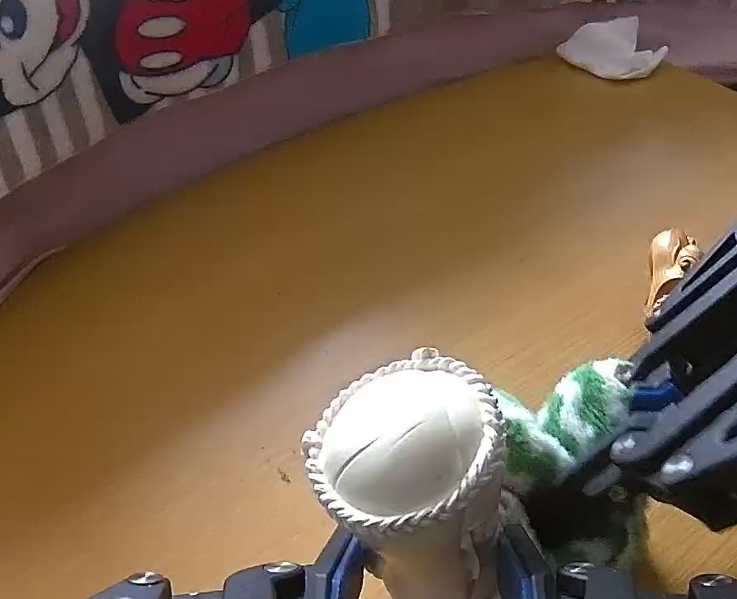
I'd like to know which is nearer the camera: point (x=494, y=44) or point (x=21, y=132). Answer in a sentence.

Point (x=21, y=132) is closer to the camera.

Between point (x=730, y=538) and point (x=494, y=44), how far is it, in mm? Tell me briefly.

Around 423 millimeters, point to point.

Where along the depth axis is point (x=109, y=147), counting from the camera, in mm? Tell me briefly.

About 367 millimeters from the camera.

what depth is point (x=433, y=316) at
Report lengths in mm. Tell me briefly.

About 274 millimeters from the camera.

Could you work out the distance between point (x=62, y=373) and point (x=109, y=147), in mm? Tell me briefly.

approx 156 millimeters

